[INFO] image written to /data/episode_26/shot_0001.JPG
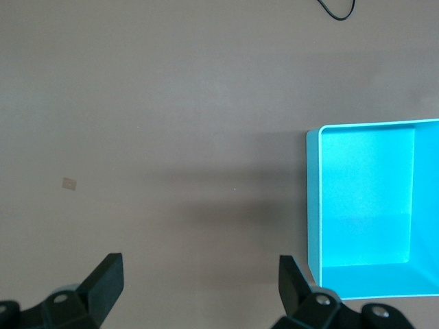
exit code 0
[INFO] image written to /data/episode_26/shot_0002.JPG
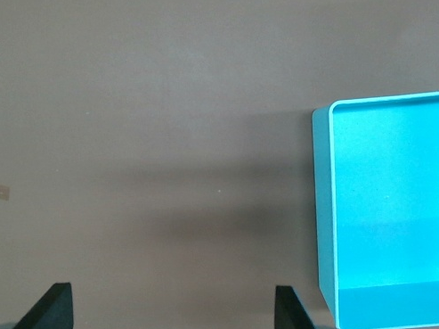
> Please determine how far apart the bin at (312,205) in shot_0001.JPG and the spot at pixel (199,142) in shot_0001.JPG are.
0.258 metres
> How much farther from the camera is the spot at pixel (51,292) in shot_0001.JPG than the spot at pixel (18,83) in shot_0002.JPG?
0.088 metres
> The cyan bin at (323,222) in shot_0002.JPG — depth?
0.521 metres
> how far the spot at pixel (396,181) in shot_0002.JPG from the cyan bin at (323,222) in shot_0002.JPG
0.144 metres
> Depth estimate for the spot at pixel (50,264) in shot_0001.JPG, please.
0.590 metres
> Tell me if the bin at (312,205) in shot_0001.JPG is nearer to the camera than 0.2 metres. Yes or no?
no
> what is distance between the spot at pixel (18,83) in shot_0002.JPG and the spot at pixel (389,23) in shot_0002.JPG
0.567 metres
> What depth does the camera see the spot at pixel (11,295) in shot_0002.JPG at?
0.560 metres
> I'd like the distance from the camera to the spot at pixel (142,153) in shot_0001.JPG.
0.554 metres
